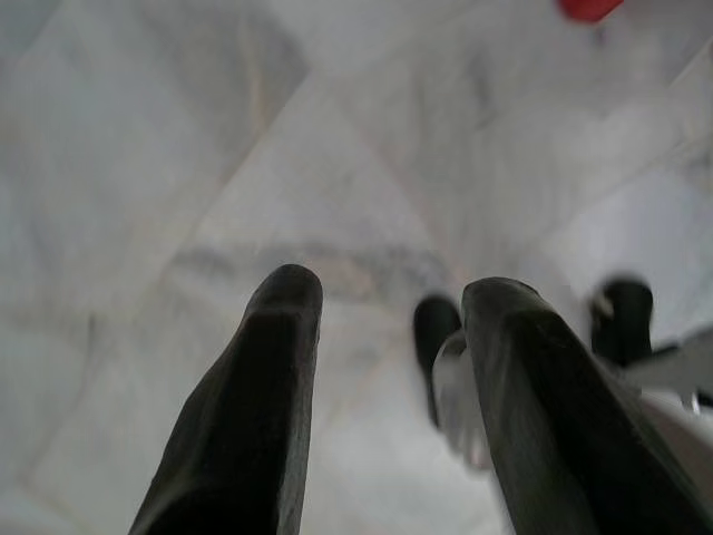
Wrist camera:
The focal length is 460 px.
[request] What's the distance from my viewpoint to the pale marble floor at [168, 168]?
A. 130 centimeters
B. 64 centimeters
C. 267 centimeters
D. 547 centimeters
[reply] B
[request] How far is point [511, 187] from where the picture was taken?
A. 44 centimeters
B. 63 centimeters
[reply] B
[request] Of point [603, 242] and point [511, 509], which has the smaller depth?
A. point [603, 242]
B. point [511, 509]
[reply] B
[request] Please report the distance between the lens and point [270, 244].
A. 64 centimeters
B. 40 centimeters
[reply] A
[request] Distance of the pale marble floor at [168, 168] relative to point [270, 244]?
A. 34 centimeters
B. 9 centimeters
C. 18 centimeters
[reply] C
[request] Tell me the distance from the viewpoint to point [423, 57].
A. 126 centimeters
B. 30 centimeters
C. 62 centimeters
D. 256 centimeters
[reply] C
